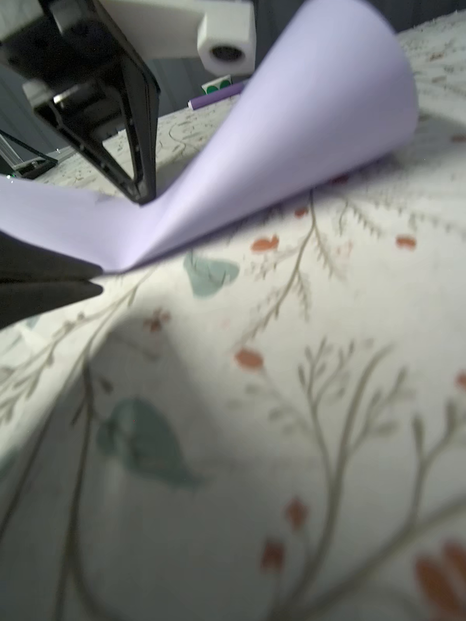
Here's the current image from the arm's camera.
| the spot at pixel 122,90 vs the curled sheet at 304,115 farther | The spot at pixel 122,90 |
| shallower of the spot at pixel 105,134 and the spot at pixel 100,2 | The spot at pixel 100,2 |
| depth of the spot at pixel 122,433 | 2.9 inches |
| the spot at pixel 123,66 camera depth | 5.2 inches |
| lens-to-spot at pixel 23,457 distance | 3.1 inches |
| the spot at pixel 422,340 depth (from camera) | 2.5 inches |
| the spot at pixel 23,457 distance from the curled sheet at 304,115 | 5.7 inches |
